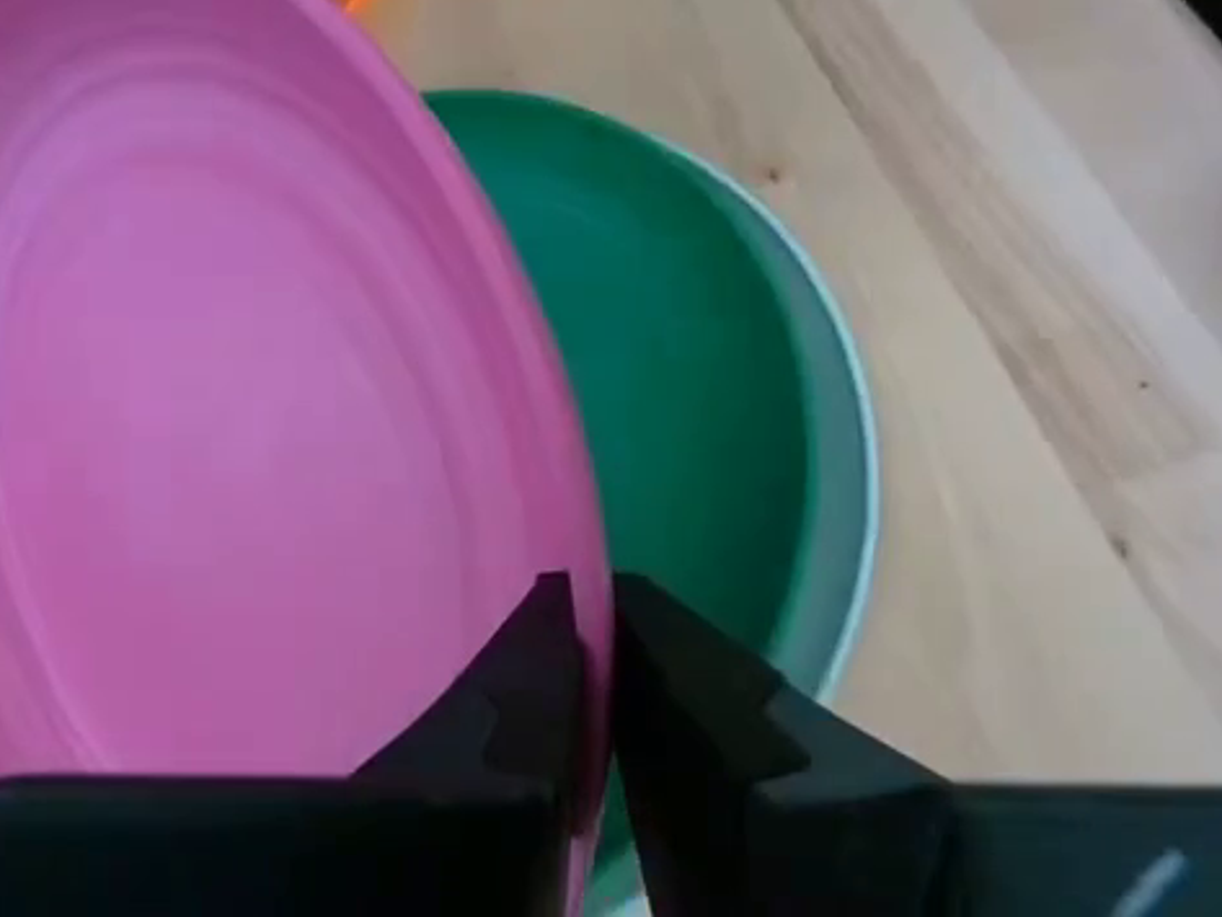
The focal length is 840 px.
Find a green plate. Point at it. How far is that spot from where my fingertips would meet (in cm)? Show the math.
Where the fingertips would meet: at (586, 605), depth ≈ 11.0 cm
Green plate: at (711, 362), depth ≈ 21.9 cm
Forward = object depth - fingertip depth = 21.9 - 11.0 = 10.9 cm
Right of the fingertips ≈ 4.3 cm
Down from the fingertips ≈ -4.4 cm
Straight-line distance = sqrt(forward^2 + right^2 + down^2) = sqrt(10.9^2 + 4.3^2 + (-4.4)^2) = 12.5 cm
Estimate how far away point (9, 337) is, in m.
0.173
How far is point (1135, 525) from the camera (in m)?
0.203
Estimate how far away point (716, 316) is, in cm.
21.9
